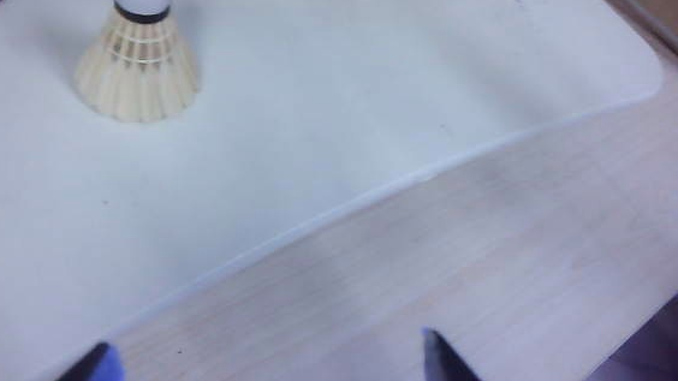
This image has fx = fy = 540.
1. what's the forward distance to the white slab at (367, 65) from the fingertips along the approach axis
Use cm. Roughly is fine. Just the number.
29
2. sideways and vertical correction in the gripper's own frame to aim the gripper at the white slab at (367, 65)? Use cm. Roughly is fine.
4 to the right; 6 down
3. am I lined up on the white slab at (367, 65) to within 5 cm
no
